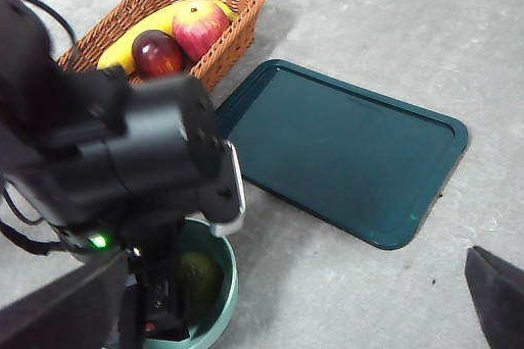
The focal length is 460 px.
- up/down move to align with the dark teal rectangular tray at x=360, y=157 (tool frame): 10 cm down
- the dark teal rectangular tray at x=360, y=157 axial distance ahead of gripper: 33 cm
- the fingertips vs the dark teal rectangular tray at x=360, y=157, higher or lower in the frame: lower
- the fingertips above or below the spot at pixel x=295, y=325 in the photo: above
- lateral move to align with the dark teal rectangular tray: 6 cm right
